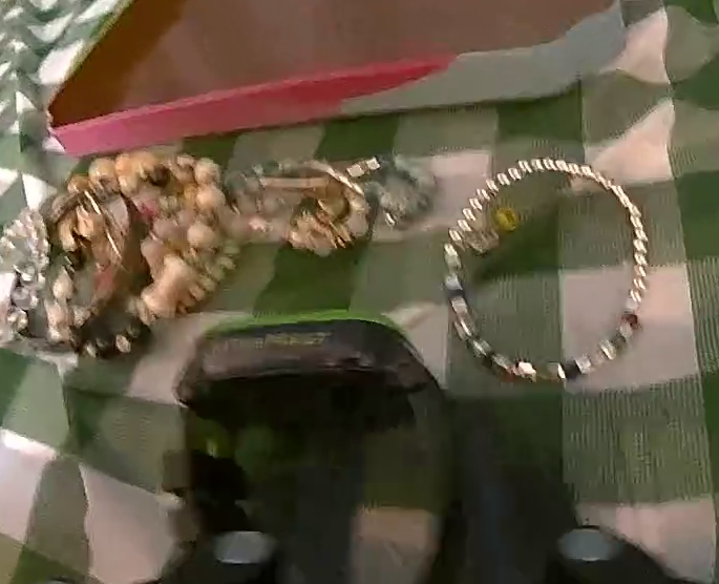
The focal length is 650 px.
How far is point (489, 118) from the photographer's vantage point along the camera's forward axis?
0.619 feet

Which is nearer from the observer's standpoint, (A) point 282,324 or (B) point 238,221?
(A) point 282,324

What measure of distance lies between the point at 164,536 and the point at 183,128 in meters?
0.150

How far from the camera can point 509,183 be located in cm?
17.0

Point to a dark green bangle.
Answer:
(311, 357)

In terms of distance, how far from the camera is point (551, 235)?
157mm

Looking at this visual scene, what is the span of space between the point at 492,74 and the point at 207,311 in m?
0.108

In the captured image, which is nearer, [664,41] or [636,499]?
[636,499]

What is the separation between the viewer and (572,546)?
3.04 inches

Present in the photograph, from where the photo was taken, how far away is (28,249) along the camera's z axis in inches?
9.14

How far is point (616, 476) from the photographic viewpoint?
0.118 m

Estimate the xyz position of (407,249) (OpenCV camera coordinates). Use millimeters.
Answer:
(13, -11, 170)

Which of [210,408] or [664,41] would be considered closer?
[210,408]

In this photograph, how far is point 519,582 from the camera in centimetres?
7.6

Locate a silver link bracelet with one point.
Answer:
(526, 370)

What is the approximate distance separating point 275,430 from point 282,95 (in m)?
0.119

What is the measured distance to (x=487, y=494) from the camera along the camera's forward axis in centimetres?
9.2

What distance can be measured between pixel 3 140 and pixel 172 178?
168 millimetres

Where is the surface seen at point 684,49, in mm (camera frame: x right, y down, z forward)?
(103, -76, 176)
